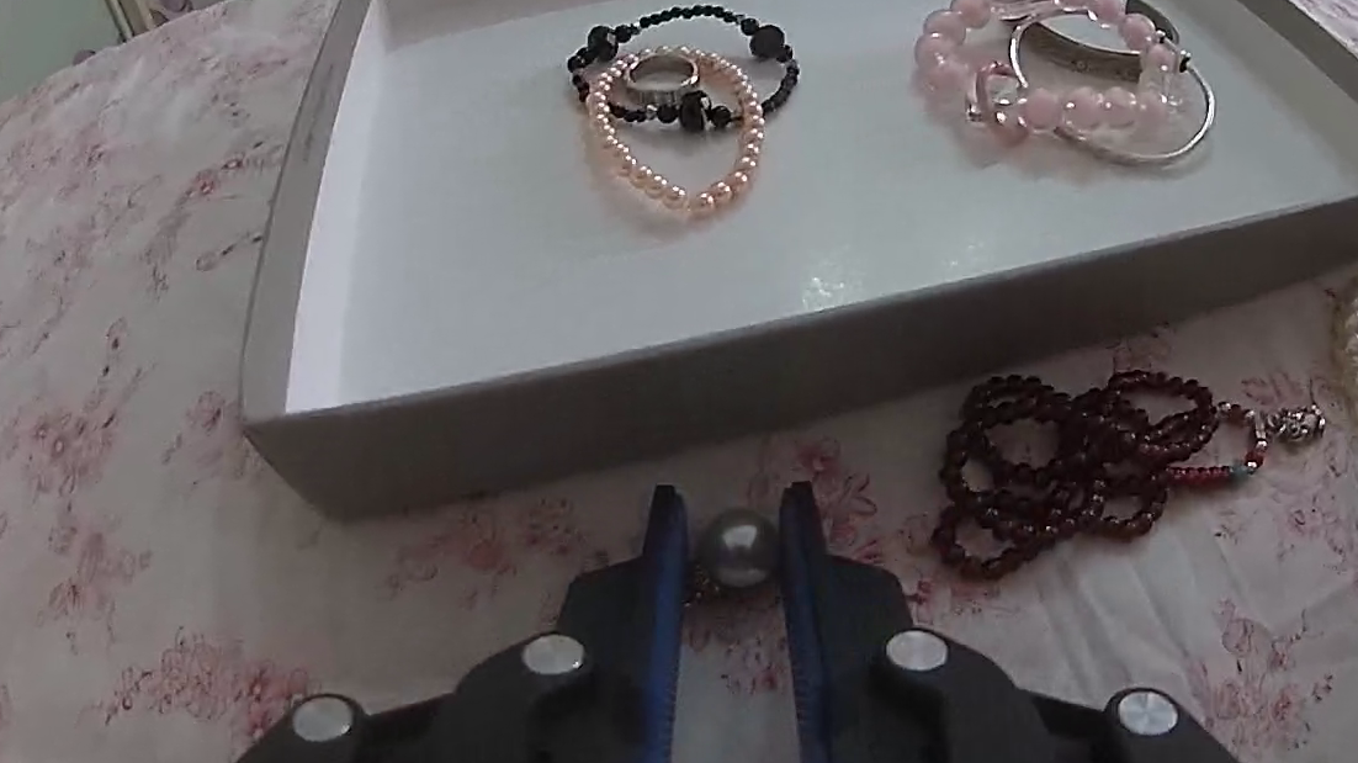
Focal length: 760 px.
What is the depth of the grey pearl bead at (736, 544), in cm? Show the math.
Actual span ≈ 1.4 cm
Opposite edges: (734, 590), (739, 508)
Span in the image = √((739 - 734)² + (590 - 508)²) = 82 px
Distance from the camera = focal length · actual span / span in the image = 760 · 1.4 / 82 = 13.0 cm
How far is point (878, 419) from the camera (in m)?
0.142
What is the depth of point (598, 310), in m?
0.159
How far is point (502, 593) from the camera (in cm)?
12.0
